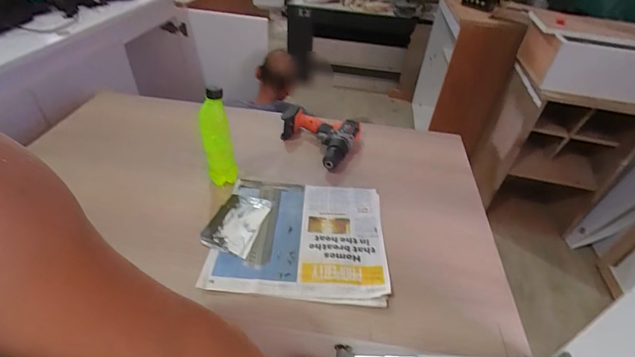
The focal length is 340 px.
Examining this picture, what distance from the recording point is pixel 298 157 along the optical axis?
835 mm

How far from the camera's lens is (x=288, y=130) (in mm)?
872

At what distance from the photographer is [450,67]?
1793 mm

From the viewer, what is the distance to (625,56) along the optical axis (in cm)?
118.5

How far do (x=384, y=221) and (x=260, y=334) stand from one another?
0.323m

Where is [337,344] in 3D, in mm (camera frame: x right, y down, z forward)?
(31, 257, 523)

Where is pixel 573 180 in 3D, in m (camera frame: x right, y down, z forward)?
(1.155, 0.009, 1.530)

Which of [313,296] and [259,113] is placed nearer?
[313,296]

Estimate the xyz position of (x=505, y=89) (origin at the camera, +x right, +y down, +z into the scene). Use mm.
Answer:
(951, -448, 1711)

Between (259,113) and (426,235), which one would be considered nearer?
(426,235)

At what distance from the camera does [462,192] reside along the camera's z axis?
2.464 feet

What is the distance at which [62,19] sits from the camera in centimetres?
110.2

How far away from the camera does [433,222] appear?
700mm

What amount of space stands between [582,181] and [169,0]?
6.575ft

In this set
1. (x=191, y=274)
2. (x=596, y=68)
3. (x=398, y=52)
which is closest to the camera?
(x=191, y=274)

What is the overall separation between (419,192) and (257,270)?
0.405 meters

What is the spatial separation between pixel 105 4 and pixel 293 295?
49.17 inches

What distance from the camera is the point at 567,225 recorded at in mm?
1646

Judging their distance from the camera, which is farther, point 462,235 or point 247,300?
point 462,235

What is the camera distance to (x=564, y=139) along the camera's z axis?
1.424 metres

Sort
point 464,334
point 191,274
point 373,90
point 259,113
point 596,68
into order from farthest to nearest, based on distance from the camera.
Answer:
point 373,90 → point 596,68 → point 259,113 → point 191,274 → point 464,334

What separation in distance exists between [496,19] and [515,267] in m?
1.100

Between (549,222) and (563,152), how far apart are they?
15.57 inches
